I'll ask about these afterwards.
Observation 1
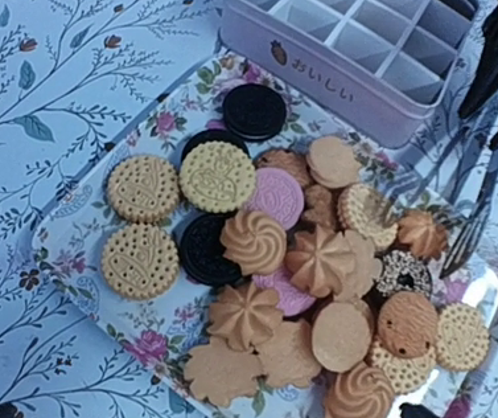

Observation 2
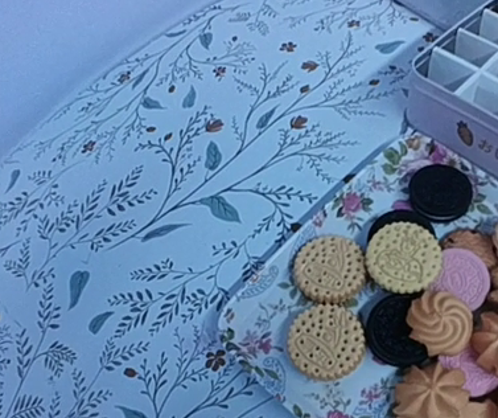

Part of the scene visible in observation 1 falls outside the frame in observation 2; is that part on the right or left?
right
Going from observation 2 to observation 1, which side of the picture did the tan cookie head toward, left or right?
left
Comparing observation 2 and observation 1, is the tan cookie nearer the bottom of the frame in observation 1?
no
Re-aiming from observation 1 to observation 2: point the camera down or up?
up
